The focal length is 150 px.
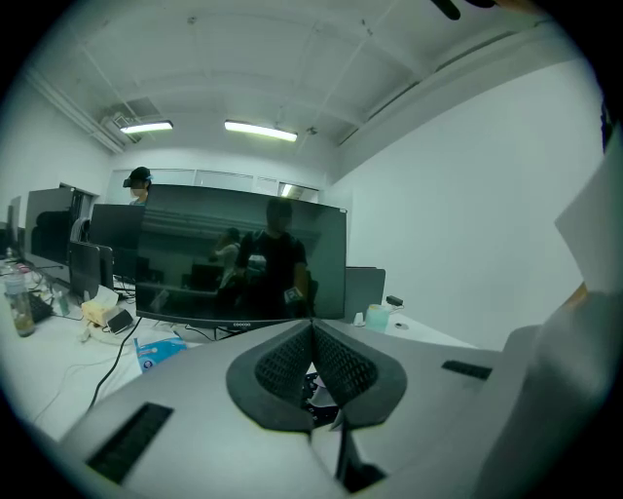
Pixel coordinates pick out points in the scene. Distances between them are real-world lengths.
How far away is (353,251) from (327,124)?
287.0 centimetres

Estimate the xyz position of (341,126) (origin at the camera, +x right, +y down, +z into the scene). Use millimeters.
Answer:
(640, -2750, 2723)

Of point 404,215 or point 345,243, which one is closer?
point 345,243

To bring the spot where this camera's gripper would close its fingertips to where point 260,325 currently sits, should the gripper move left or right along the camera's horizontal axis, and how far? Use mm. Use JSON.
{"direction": "left", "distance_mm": 148}

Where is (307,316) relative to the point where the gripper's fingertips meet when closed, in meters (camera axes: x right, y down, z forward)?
(-0.024, 0.147, 0.301)

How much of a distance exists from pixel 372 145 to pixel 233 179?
8.948ft

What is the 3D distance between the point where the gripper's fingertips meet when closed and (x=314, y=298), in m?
0.331

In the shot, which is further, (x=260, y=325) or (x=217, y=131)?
(x=217, y=131)

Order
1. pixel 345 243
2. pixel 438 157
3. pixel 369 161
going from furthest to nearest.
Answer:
pixel 369 161, pixel 438 157, pixel 345 243

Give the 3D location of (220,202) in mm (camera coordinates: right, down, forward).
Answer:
(-244, -123, 344)

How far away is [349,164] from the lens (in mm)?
2826

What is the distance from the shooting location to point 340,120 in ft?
8.364

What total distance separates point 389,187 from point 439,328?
1.757 meters

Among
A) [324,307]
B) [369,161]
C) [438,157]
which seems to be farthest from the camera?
[369,161]

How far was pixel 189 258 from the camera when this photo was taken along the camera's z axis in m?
0.305

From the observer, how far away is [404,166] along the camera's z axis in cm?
155.2

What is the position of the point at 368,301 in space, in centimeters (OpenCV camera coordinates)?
(25.9, 24.8, 63.8)

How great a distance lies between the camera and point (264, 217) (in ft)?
1.274

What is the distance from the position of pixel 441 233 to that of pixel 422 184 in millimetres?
590

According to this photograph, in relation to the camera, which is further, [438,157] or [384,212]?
[384,212]

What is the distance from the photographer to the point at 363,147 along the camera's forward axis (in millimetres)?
2444

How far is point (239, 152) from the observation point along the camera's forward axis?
8.399ft

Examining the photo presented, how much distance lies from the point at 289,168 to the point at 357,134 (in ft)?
5.465

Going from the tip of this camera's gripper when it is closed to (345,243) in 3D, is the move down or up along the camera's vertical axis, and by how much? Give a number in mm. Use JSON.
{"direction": "up", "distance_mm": 71}

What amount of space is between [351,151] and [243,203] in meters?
3.303

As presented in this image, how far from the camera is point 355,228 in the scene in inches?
93.67

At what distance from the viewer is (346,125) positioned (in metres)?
2.671
